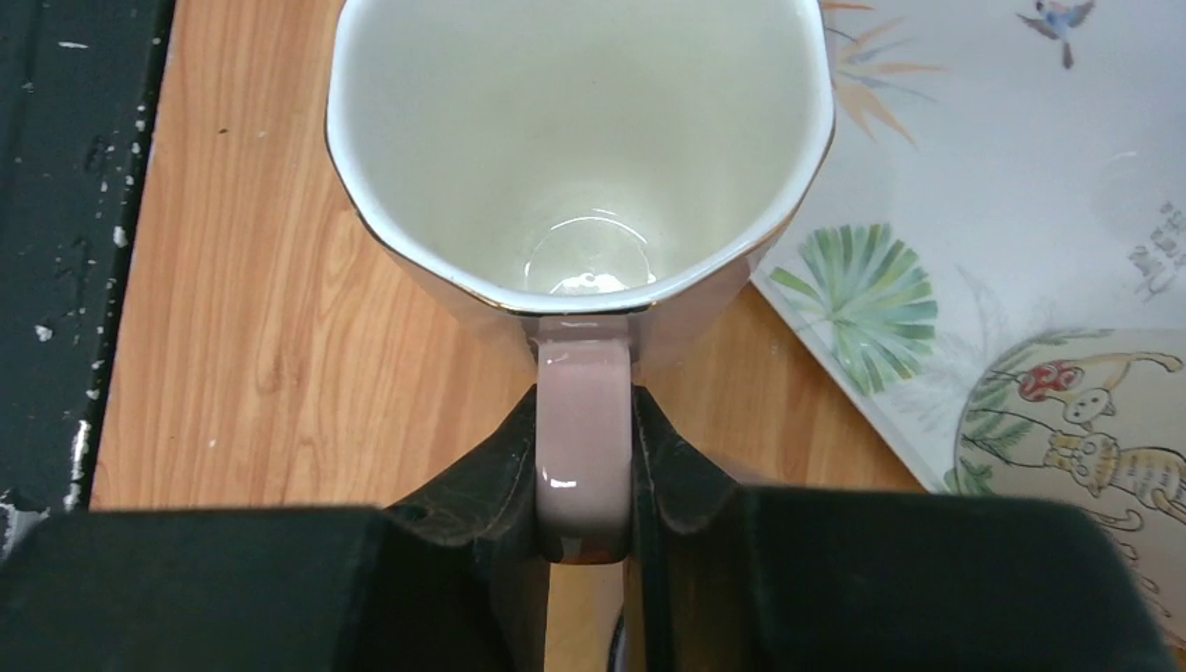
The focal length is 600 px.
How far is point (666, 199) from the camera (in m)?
0.171
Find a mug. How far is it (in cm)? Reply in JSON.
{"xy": [578, 143], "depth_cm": 16.1}
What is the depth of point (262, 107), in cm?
22.7
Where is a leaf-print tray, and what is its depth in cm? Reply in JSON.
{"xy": [986, 231], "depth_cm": 24.6}
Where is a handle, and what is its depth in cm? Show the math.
Position in the image: (582, 391)
Opposite edges: (536, 450), (631, 450)
Apparent span = 631 - 536 = 95 px
True span ≈ 1.7 cm
Depth = focal length * true span / apparent span = 600 * 1.7 / 95 = 10.7 cm
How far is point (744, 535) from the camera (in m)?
0.039
